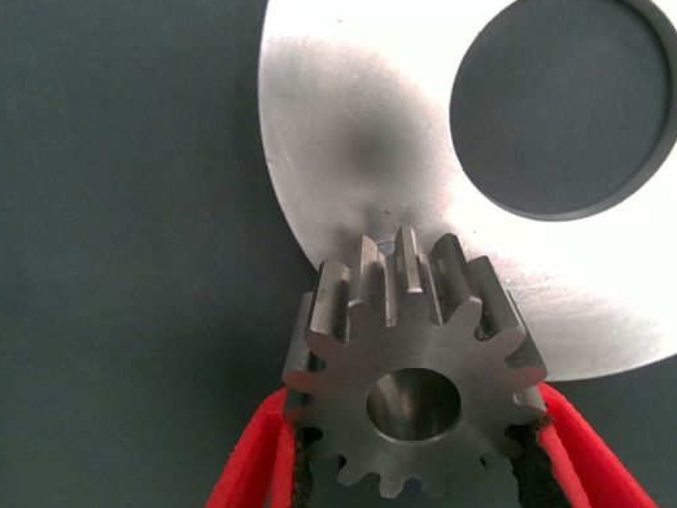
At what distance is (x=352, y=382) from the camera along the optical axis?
7.5 cm

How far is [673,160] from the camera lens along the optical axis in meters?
0.108

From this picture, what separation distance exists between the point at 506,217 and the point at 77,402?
0.136 m

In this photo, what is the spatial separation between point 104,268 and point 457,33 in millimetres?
108

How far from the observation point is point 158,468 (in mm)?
158

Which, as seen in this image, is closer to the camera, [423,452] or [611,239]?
[423,452]

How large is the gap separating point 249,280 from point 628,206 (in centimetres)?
9.5

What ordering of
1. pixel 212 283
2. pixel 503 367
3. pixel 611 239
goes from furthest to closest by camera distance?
pixel 212 283
pixel 611 239
pixel 503 367

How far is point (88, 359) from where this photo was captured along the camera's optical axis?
14.8 cm

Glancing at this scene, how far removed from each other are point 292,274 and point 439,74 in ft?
0.198

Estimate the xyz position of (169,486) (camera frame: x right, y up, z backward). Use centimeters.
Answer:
(-5.5, -7.5, -16.0)

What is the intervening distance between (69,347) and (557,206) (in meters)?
0.140

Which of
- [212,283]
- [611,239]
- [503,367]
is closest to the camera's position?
[503,367]

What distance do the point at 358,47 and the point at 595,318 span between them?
8.6 cm

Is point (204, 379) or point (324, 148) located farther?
point (204, 379)

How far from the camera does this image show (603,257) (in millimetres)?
117

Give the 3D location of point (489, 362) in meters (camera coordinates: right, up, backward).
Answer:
(0.022, -0.016, -0.072)

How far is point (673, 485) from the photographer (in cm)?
13.9

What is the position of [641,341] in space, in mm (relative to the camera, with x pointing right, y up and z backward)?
(77, -22, -122)

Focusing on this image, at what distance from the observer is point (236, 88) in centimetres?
11.9

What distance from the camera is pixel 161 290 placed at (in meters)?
0.139

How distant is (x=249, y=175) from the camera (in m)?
0.125
